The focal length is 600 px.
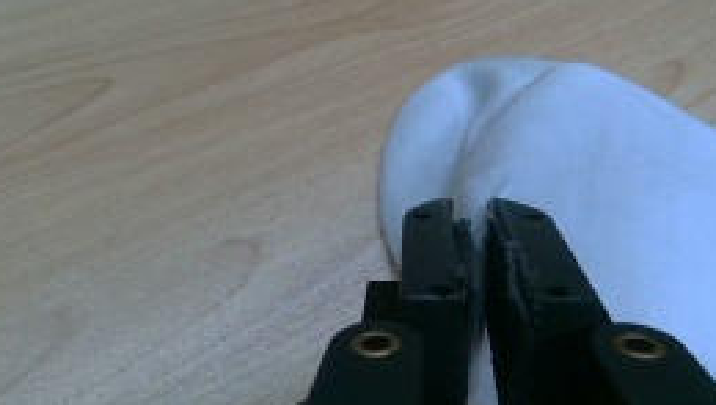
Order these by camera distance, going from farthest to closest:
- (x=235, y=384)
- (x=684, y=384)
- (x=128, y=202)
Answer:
(x=128, y=202) → (x=235, y=384) → (x=684, y=384)

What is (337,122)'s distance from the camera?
0.159 metres

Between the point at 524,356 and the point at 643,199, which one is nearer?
the point at 524,356

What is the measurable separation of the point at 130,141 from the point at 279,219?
0.145ft

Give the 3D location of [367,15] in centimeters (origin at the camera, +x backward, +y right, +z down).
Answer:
(-17.8, 0.3, -5.5)

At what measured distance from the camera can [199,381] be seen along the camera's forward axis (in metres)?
0.126

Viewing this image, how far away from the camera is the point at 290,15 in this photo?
17.8cm

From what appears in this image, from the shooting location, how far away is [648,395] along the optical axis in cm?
5.9

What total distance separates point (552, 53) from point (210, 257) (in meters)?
0.111

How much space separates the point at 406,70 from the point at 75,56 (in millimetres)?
90

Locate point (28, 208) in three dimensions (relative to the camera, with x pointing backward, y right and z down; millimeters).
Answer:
(-147, -77, 1)

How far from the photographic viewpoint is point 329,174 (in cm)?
15.1

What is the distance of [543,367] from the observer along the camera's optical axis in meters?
0.075

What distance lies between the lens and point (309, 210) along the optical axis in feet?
0.478

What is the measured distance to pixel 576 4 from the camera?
0.595 ft

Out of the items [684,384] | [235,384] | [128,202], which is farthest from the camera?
[128,202]

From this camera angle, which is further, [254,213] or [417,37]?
[417,37]

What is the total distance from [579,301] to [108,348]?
0.100 m

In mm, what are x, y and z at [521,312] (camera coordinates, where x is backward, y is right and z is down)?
(-78, 22, 15)

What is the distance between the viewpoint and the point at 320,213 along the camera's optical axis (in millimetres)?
145

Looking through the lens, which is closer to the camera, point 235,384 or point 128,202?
point 235,384

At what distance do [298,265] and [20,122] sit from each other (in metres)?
0.082
